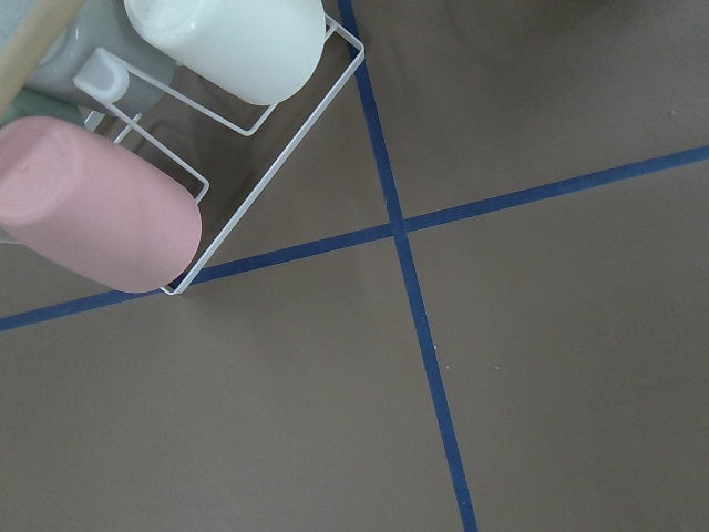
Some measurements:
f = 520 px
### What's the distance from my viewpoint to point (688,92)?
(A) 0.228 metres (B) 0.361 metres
(B)

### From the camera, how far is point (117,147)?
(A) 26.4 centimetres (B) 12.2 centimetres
(A)

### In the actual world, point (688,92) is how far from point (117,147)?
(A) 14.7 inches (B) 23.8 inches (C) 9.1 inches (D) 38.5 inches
(A)

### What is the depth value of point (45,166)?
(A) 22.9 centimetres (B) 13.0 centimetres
(A)

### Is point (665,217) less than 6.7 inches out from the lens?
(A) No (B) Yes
(A)

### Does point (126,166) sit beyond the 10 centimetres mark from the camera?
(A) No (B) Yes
(B)

